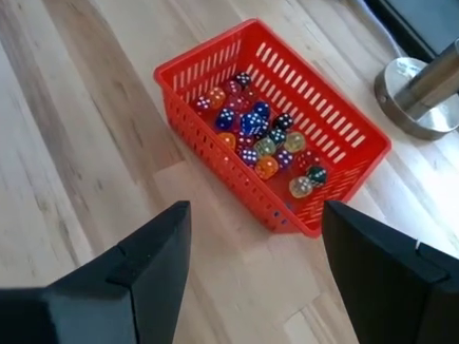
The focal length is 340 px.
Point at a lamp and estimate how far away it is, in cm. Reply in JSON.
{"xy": [418, 86], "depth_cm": 35.3}
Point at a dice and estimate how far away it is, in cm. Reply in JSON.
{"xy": [282, 122], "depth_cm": 29.3}
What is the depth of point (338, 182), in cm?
26.6
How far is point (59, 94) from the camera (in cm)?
26.6
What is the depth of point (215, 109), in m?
0.291
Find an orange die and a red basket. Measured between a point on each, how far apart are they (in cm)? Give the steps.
Orange die: at (266, 166), depth: about 27.2 cm
Red basket: at (350, 144), depth: about 28.0 cm
Difference across the image: about 7.3 cm
Depth difference = 28.0 - 27.2 = 0.8 cm
Total distance = sqrt(difference across the image^2 + depth difference^2) = sqrt(7.3^2 + 0.8^2) = 7.3 cm
